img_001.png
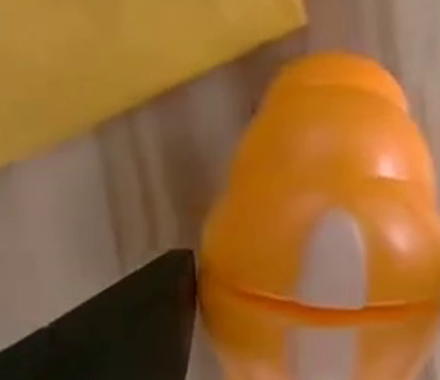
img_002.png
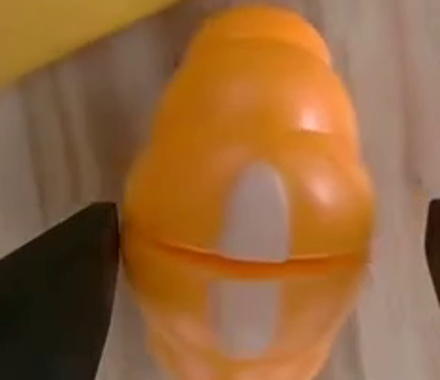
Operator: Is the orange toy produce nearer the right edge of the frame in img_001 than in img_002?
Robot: Yes
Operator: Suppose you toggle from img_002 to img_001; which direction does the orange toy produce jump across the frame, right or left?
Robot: Right
